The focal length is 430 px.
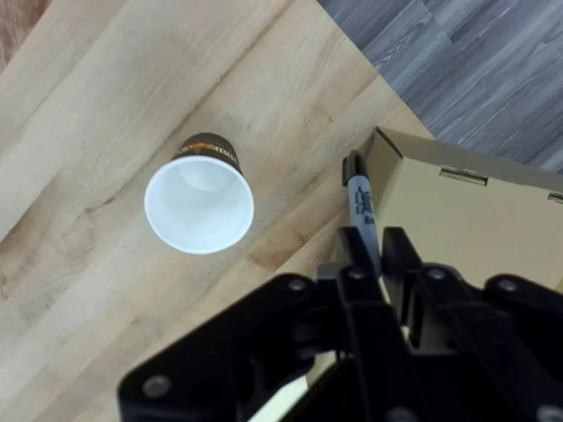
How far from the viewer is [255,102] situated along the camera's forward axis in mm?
428

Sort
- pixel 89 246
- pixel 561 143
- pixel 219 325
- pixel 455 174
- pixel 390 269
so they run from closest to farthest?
pixel 219 325 → pixel 390 269 → pixel 455 174 → pixel 89 246 → pixel 561 143

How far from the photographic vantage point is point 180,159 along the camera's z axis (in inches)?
13.36

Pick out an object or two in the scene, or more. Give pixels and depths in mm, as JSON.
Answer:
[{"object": "cardboard box", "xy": [463, 223], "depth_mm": 413}, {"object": "pen", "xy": [362, 206], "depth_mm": 189}]

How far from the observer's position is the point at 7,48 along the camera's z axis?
38.7 cm

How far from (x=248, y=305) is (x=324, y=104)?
1.166 ft

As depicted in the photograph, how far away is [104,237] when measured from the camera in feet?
1.58

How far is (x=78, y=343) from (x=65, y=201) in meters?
0.20

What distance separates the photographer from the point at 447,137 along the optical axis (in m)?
1.43

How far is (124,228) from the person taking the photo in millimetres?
479

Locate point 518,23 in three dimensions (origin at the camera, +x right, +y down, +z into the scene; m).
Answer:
(0.710, -0.562, 1.271)

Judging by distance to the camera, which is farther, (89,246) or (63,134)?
(89,246)

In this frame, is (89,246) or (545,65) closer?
(89,246)

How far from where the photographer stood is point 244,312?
4.19 inches

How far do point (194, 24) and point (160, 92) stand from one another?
0.07 metres

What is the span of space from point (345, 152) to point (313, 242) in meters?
0.12

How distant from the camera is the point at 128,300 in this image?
0.52 meters

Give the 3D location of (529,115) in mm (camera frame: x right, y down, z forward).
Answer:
(829, -321, 1415)
